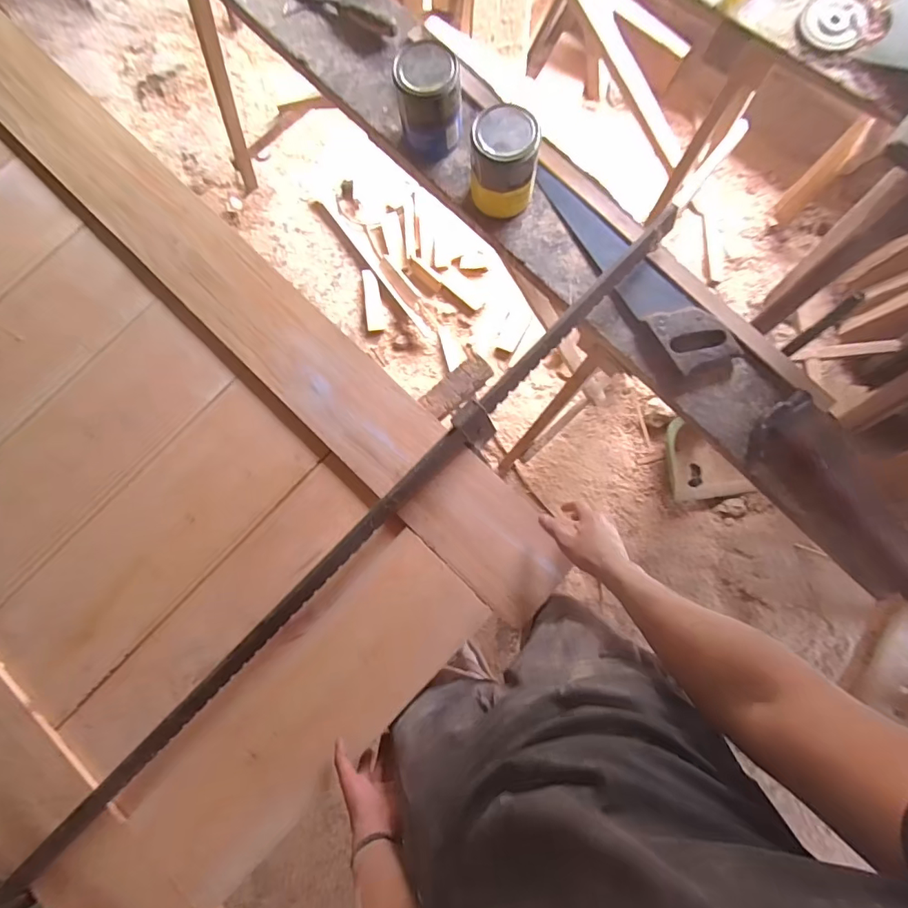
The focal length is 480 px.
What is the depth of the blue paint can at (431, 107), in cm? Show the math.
Edges: (418, 40), (438, 160)
Real size ≈ 20.0 cm
Size in the image = √((438 - 418)² + (160 - 40)²) = 122 px
Distance = focal length · real size / size in the image = 480 · 20.0 / 122 = 78.7 cm
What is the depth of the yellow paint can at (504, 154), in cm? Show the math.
Edges: (510, 103), (496, 219)
Real size ≈ 18.7 cm
Size in the image = √((510 - 496)² + (219 - 103)²) = 117 px
Distance = focal length · real size / size in the image = 480 · 18.7 / 117 = 76.7 cm
